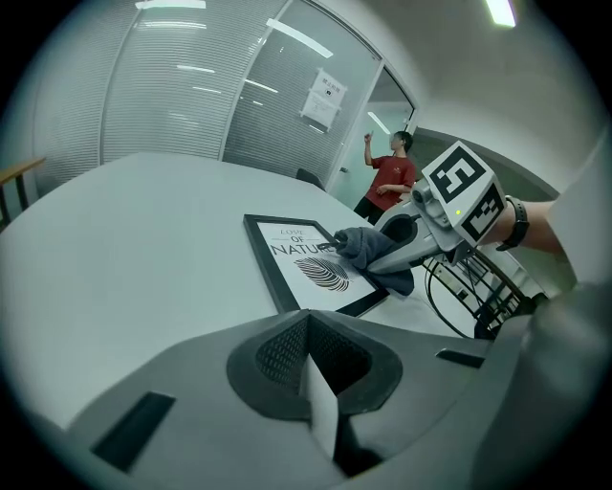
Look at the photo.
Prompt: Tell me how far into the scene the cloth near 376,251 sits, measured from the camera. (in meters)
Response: Maybe 0.181 m.

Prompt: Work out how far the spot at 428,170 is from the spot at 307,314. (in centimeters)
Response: It comes to 20.7 cm.

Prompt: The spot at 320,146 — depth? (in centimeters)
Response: Somewhere near 131.2 cm.

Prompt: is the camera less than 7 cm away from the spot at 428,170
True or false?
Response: False

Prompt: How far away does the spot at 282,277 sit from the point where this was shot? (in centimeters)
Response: Maybe 14.2 cm.

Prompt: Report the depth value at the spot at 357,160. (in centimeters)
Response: It's roughly 228.4 cm from the lens.

